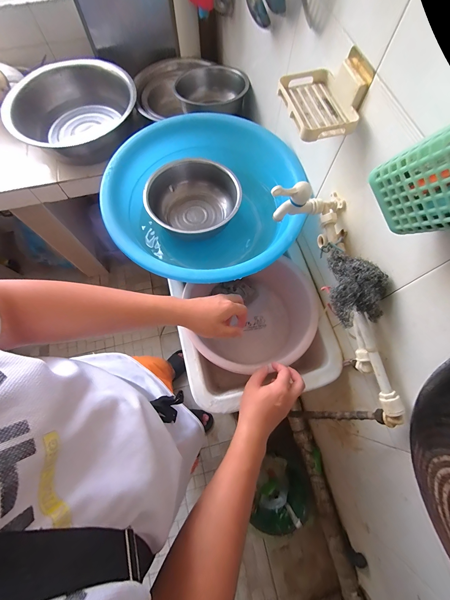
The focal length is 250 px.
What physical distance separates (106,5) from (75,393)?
120.3 cm

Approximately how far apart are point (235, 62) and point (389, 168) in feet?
2.82

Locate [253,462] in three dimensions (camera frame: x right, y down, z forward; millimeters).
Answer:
(41, 237, 359)

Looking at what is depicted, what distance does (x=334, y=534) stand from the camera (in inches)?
32.58

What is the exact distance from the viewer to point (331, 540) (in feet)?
2.71

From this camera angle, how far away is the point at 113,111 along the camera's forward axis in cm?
93.7

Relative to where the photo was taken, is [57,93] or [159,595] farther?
[57,93]

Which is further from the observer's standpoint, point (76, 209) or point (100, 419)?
point (76, 209)

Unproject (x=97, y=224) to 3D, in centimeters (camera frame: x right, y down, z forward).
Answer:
(-62.6, -37.1, 121.5)

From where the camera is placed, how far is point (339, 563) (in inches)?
31.76

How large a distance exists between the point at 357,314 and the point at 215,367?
0.45 metres

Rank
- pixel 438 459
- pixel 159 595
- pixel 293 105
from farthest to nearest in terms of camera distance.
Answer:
pixel 293 105 > pixel 159 595 > pixel 438 459

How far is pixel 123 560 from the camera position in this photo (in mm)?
204

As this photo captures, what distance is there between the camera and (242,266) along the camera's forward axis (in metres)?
0.46

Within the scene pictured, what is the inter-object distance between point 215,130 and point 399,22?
0.40 metres

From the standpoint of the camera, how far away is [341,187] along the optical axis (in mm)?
439

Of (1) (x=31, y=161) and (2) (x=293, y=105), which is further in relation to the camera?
(1) (x=31, y=161)

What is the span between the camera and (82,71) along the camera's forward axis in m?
0.87

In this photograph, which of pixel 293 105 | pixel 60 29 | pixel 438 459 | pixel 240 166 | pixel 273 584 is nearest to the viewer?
pixel 438 459

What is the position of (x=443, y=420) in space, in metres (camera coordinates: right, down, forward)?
(0.199, 0.110, 0.225)

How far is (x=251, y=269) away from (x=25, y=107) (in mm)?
1027

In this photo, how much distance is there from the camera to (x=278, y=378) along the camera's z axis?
1.418ft

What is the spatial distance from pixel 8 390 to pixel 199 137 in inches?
24.94
